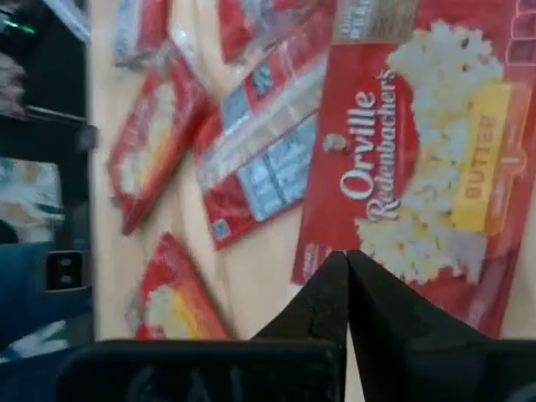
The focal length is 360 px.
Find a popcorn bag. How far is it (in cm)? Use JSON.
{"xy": [441, 76], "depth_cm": 16.2}
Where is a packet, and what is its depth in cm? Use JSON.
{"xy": [257, 134], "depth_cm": 23.7}
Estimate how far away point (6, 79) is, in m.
2.008
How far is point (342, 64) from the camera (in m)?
0.190
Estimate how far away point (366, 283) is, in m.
0.081
